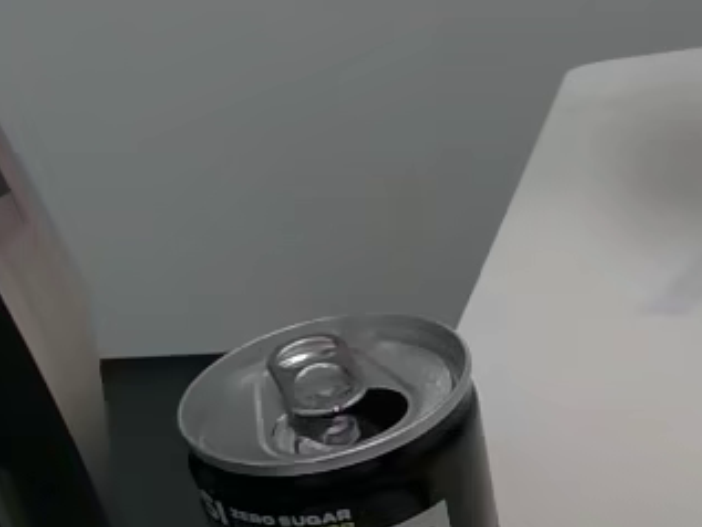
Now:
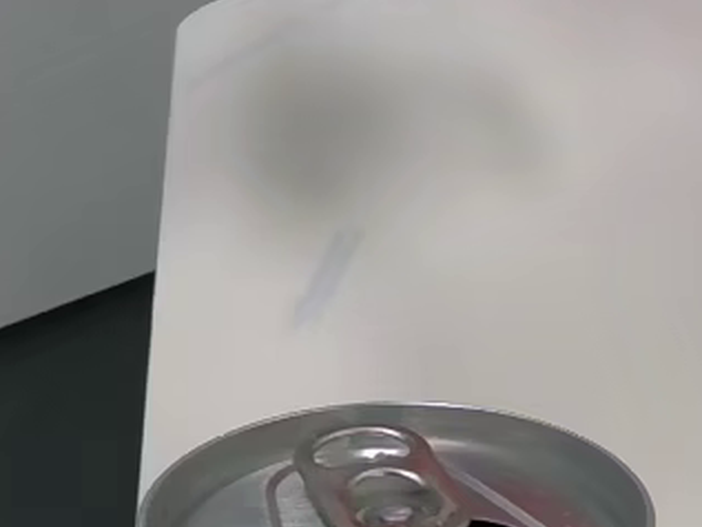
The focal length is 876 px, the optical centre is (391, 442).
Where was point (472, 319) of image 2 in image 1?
out of view
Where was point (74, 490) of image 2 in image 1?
hidden
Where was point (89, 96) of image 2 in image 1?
[430, 166]
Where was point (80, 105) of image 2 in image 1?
[419, 171]
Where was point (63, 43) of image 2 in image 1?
[426, 112]
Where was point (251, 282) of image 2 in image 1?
[600, 270]
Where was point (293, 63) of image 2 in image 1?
[683, 119]
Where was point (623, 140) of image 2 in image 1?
out of view
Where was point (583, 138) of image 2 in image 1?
out of view
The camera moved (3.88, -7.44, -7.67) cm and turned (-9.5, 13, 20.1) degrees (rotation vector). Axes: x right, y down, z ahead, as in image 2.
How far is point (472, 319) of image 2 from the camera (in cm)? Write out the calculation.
In image 1: out of view, so can't triangulate
Depth ~ 41.8 cm
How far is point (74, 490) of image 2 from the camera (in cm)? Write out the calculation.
In image 1: hidden, so can't triangulate
Depth ~ 147.1 cm
